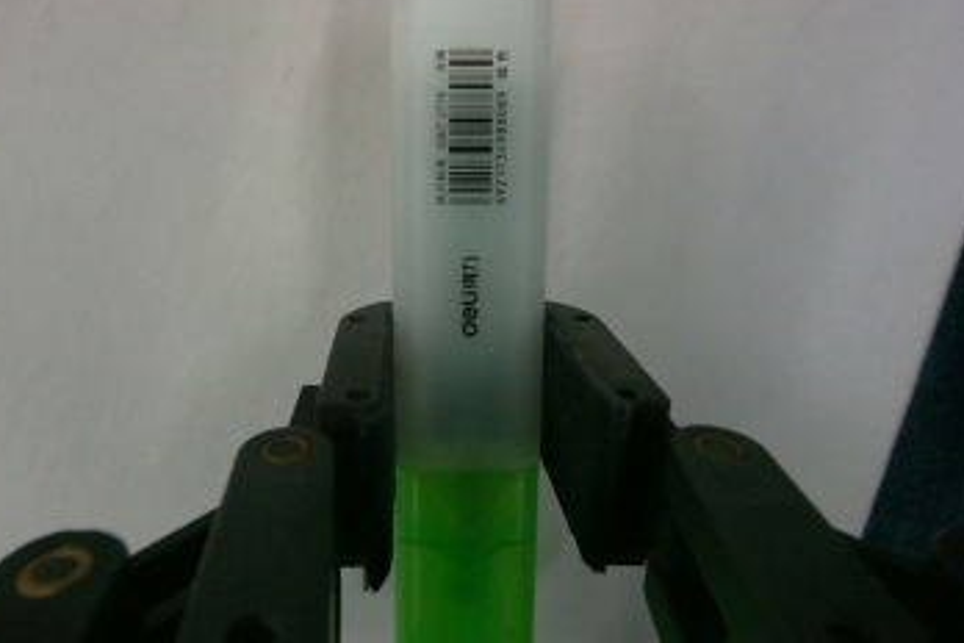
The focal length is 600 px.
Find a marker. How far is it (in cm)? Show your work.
Position in the image: (469, 23)
Opposite edges: (394, 310), (544, 310)
Span in pixels = 544 - 394 = 150 px
True span: about 2.2 cm
Distance = focal length * true span / span in pixels = 600 * 2.2 / 150 = 8.8 cm
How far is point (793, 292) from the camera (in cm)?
13.0
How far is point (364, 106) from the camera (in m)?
0.13
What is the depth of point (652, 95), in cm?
12.7
